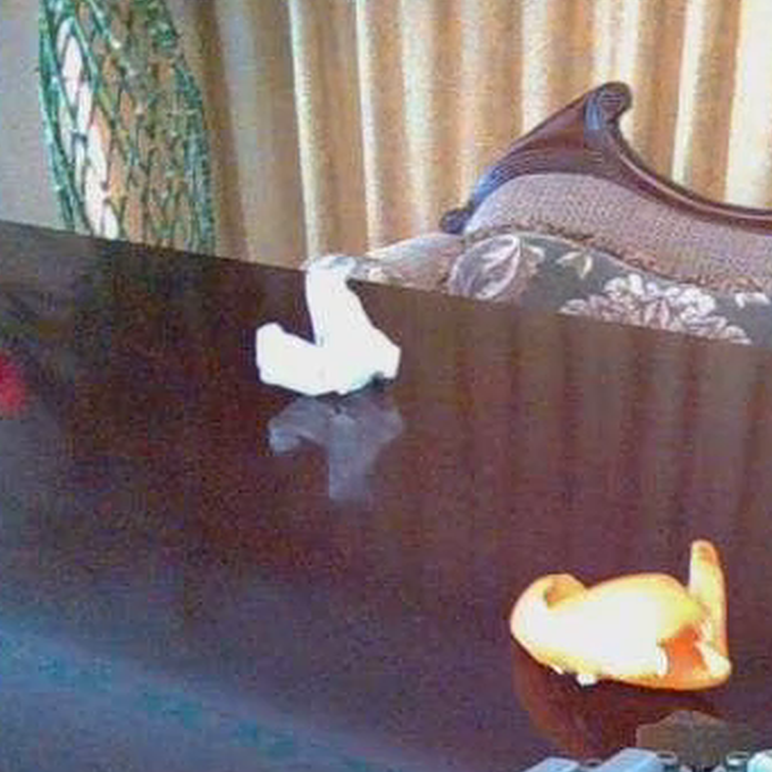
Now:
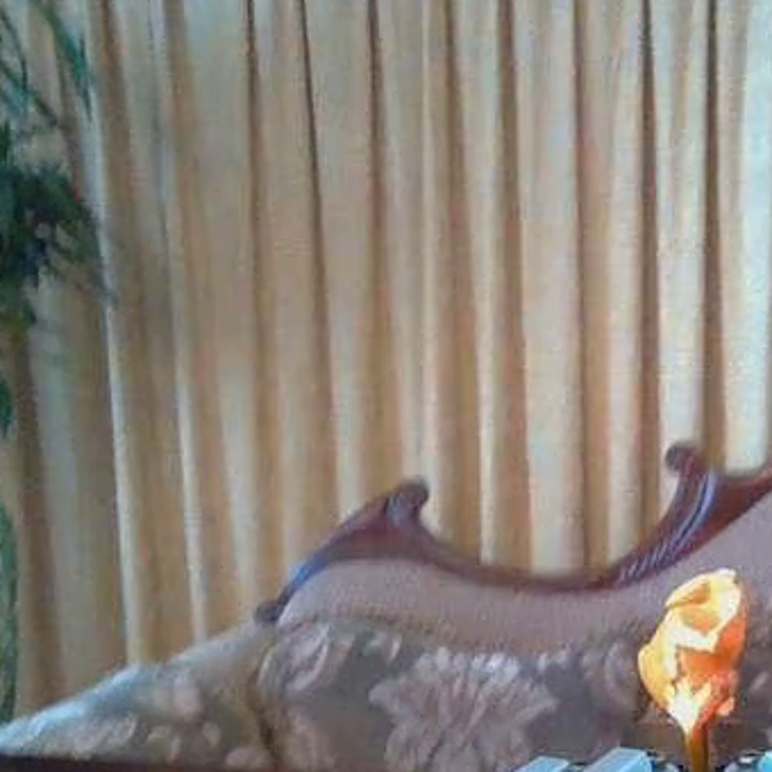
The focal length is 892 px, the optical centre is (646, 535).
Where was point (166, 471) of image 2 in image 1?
[346, 61]
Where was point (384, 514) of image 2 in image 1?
[581, 121]
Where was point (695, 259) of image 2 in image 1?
out of view
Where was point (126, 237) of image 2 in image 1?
out of view
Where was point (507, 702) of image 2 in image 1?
[702, 334]
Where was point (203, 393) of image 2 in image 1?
out of view
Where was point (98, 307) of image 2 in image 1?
out of view
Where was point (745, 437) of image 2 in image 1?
out of view
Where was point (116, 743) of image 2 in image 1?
hidden
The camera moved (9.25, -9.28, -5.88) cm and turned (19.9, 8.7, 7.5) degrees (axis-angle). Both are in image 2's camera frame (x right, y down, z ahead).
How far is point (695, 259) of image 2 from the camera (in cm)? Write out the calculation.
Match in image 1: out of view, so can't triangulate
Depth by eye ≈ 212.2 cm
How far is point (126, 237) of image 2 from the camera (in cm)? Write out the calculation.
Match in image 1: out of view, so can't triangulate
Depth by eye ≈ 234.1 cm
